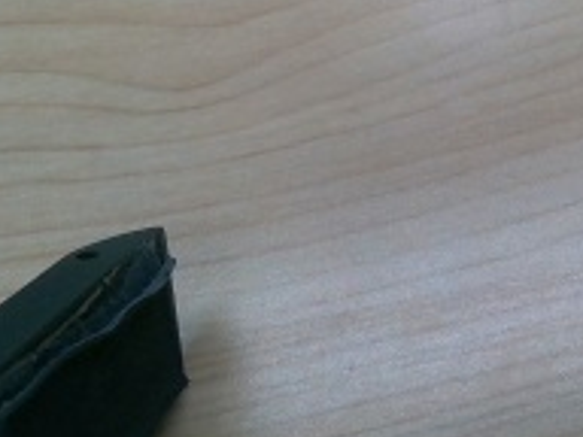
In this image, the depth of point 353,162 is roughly 0.112 m.
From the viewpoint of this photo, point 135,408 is 0.080 m away.
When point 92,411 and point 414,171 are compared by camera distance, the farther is point 414,171.
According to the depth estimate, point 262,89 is 0.122 m from the camera.
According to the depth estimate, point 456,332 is 0.096 m from the camera.
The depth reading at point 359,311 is 0.100 m.
